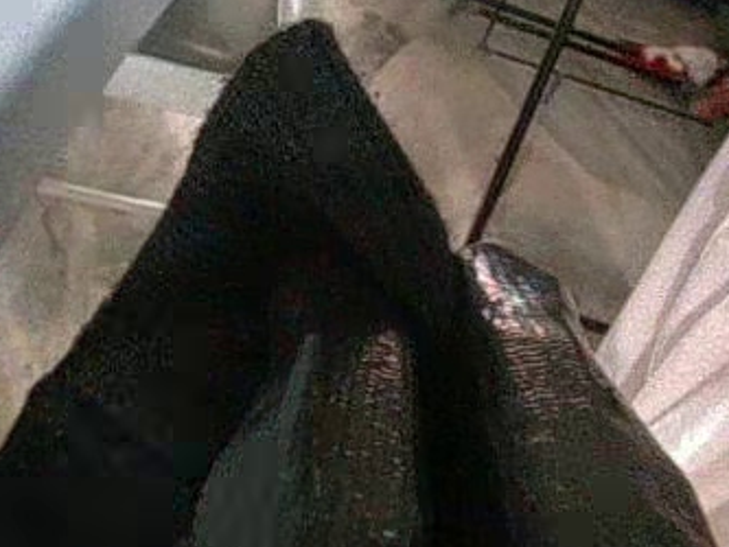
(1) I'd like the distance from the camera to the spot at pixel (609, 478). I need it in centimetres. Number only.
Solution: 6
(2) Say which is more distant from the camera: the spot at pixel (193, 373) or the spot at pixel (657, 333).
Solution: spot at pixel (657, 333)
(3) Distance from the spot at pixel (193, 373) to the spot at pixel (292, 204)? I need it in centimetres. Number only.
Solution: 3
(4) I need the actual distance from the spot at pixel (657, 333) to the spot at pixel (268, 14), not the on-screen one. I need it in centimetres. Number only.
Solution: 41
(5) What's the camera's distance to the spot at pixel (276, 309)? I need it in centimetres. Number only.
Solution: 8
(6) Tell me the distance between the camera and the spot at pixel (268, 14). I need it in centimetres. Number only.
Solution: 73
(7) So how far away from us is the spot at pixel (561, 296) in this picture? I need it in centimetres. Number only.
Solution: 8
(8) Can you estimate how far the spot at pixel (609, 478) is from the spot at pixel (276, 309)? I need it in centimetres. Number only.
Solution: 3
